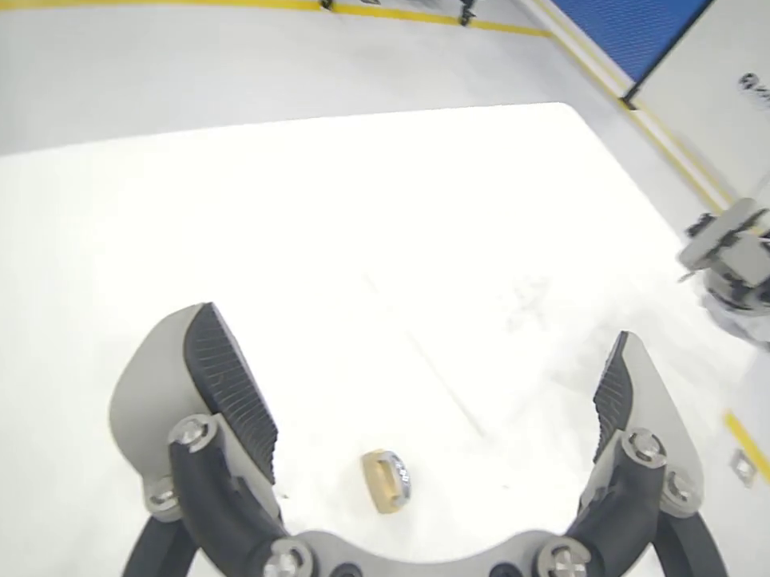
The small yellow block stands 2.5 in high.
